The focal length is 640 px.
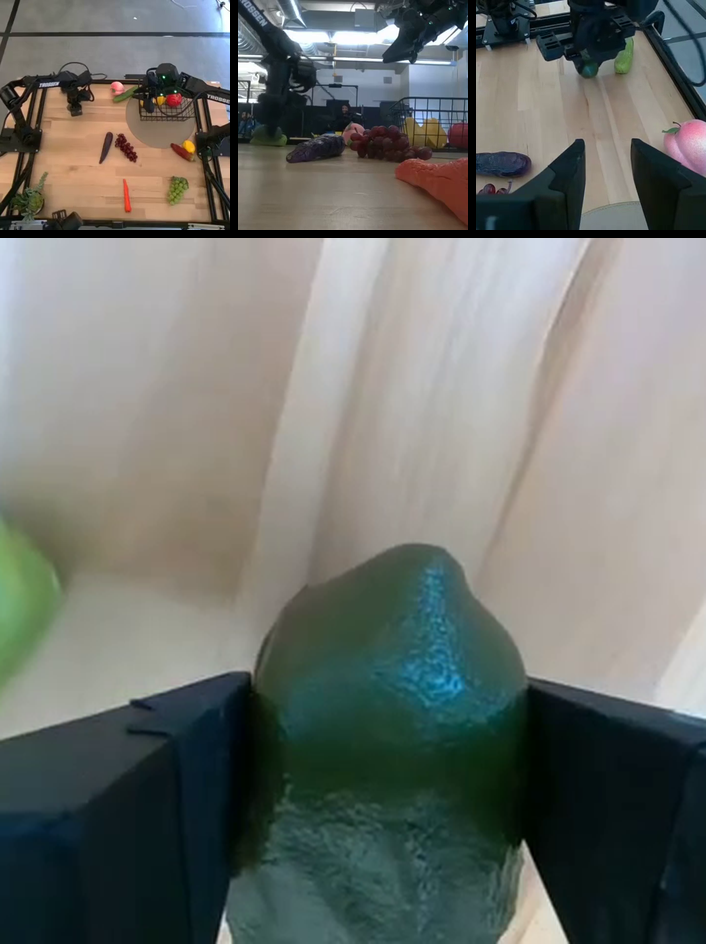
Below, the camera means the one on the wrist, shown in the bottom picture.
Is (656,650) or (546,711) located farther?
(656,650)

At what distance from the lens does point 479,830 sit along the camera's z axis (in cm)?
9.2

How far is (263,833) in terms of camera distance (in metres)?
0.091

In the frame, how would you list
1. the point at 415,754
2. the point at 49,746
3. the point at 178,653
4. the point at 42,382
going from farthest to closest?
the point at 178,653, the point at 42,382, the point at 415,754, the point at 49,746

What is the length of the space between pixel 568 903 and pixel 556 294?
0.098 m

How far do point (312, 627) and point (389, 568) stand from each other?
0.015 m

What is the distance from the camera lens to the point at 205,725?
0.240 ft

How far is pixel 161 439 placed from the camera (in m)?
0.115

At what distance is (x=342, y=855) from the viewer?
0.090m

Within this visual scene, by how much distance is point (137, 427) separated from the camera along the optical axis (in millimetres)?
114

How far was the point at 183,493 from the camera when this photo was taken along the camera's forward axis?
0.119m

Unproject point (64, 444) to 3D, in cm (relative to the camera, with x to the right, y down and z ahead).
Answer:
(-5.3, -2.7, 11.4)

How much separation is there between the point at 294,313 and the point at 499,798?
0.281 feet

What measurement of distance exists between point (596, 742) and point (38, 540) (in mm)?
103

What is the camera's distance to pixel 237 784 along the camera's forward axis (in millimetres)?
92

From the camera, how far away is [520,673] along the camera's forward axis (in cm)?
9.9

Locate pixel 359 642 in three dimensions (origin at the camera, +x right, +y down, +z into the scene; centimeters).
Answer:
(0.1, 0.7, 9.1)

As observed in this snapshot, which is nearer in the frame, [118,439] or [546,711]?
[546,711]

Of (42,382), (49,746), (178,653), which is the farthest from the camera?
(178,653)

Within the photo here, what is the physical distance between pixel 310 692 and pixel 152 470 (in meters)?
0.055

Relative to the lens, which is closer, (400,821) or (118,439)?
(400,821)

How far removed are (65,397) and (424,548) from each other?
6.9cm

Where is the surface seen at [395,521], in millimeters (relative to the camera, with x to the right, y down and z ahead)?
(8, -13, 124)
